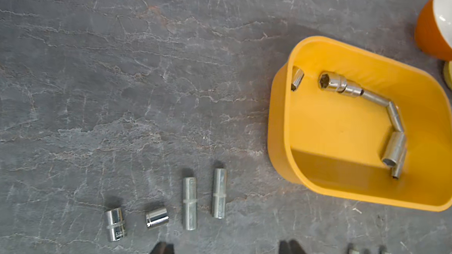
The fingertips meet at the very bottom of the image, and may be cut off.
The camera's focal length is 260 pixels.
Operator: How far forward is the box at (338, 132), measured from the fingertips along where the gripper points? (in cm)
Robot: about 23.5 cm
Operator: How far sideways must you move the gripper to be aligned with the box at (338, 132)? (in cm)
Robot: 15.3 cm right
